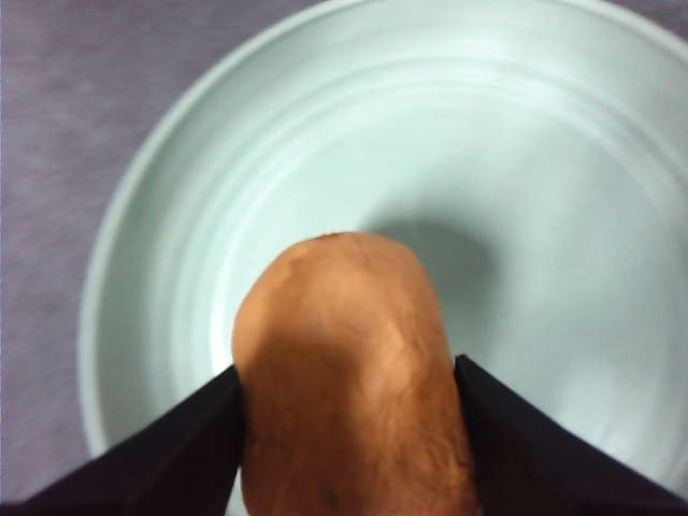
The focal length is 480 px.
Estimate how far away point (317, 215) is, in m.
0.156
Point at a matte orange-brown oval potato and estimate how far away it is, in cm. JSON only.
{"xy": [357, 432], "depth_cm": 9.4}
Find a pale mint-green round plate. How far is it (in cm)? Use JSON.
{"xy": [500, 134], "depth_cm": 14.6}
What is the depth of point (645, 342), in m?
0.137
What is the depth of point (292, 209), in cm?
15.7
